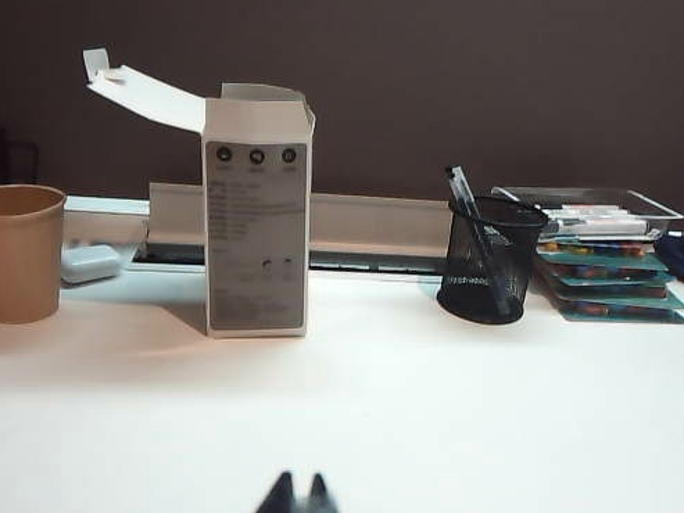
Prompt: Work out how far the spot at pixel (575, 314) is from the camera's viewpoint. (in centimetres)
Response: 60.9

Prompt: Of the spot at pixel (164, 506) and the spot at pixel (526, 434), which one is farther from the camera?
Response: spot at pixel (526, 434)

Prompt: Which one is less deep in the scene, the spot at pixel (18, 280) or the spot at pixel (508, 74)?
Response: spot at pixel (18, 280)

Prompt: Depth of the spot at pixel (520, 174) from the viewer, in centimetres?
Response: 76.2

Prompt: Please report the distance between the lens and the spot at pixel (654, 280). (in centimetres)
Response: 63.3

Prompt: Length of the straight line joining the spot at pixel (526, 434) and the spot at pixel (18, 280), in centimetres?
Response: 38.9

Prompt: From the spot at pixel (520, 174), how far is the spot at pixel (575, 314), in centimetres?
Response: 22.0

